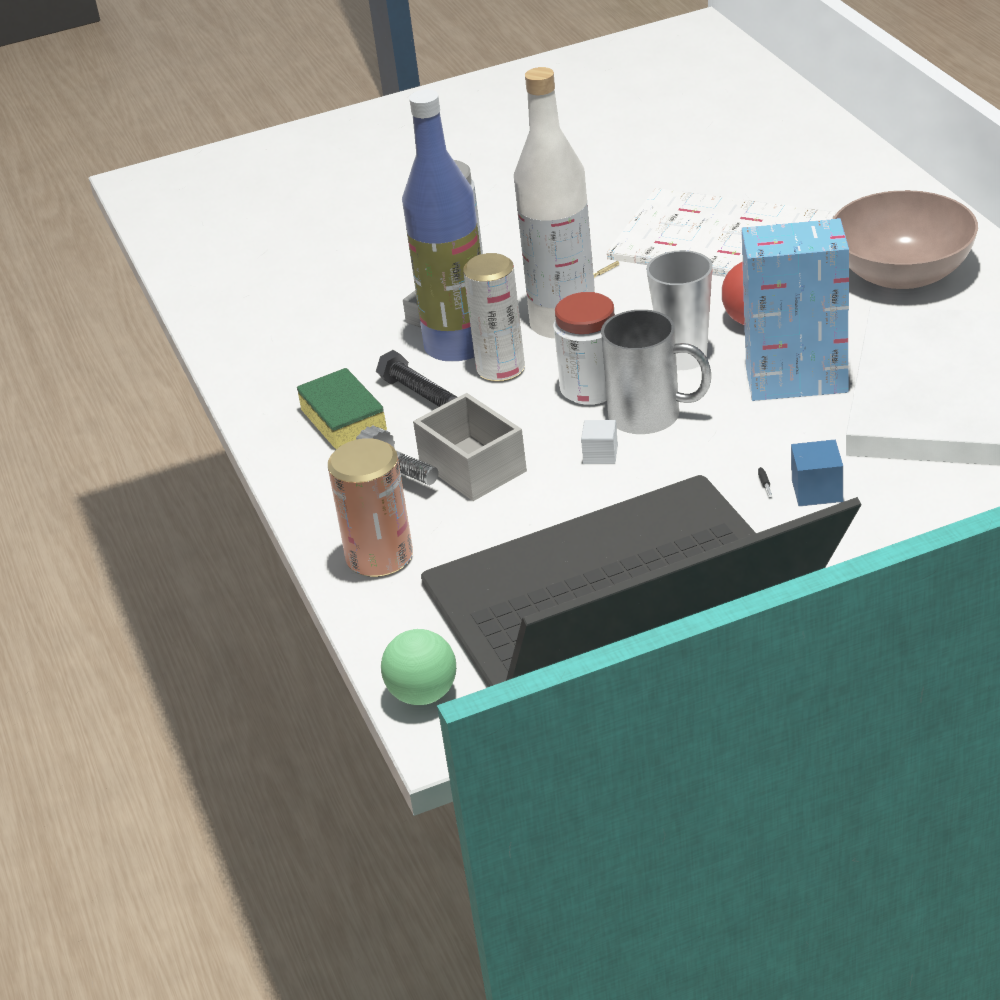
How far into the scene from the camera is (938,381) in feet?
6.59

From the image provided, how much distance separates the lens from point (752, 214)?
234.2cm

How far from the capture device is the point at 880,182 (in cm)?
239.0

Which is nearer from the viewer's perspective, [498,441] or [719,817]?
[719,817]

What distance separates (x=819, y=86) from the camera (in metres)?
2.59

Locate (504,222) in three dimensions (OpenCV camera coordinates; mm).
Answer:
(5, -337, 2407)

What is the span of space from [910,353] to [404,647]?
2.200 ft

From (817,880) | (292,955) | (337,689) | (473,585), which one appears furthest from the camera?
(337,689)

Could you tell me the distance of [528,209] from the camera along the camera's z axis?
210.2 centimetres

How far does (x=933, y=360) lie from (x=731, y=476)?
0.26 meters

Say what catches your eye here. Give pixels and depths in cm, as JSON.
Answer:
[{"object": "laptop", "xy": [612, 555], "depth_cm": 186.8}, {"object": "bottle", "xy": [439, 235], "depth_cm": 208.0}]

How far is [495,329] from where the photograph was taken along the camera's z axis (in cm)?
209.2

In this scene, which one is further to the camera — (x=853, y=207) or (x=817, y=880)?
(x=853, y=207)

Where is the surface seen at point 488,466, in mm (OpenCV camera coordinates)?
(-11, -33, 1967)

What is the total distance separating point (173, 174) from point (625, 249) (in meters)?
0.65

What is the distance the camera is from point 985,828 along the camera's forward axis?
5.427ft

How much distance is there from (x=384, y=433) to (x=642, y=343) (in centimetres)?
28.4

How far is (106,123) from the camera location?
169.28 inches
